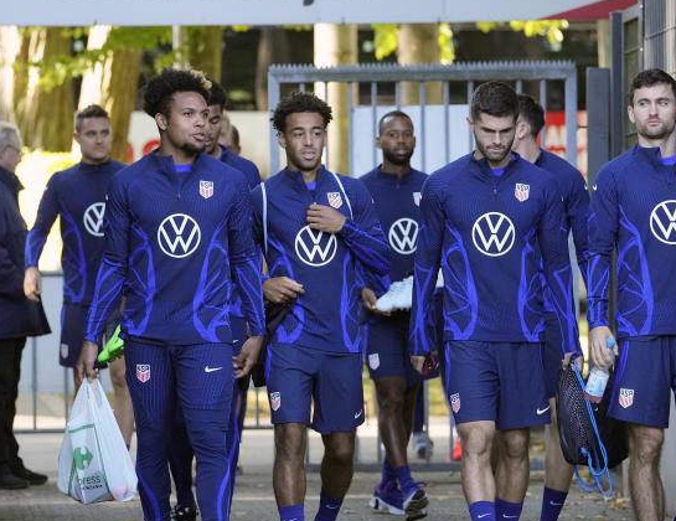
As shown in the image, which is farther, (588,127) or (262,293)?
(588,127)

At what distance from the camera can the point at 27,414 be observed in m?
32.6

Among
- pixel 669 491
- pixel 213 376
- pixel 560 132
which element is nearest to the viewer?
pixel 213 376

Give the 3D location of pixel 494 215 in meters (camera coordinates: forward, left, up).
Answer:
(15.49, -0.67, 0.19)

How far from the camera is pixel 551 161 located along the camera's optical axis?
58.2 ft

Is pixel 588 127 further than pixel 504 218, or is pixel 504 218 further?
pixel 588 127

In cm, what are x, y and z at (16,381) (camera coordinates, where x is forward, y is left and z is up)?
(2349, 208, -78)

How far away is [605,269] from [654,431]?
74 centimetres

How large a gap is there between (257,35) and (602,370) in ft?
180

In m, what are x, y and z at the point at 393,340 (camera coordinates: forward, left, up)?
(20.10, -0.31, -0.44)

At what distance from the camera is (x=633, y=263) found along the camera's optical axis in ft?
49.6

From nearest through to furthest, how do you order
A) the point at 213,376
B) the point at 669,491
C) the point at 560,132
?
the point at 213,376, the point at 669,491, the point at 560,132

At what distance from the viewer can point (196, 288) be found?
49.2 feet

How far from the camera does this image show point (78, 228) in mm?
21096

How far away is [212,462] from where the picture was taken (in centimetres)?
1502

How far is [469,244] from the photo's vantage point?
1551 cm

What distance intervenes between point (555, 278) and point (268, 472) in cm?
953

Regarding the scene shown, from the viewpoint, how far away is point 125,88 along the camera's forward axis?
138 ft

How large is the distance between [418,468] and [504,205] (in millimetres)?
8247

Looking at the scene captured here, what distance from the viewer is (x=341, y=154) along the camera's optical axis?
1487 inches

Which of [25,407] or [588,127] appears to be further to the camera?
[25,407]

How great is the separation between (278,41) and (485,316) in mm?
51270

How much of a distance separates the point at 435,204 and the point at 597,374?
1.09m
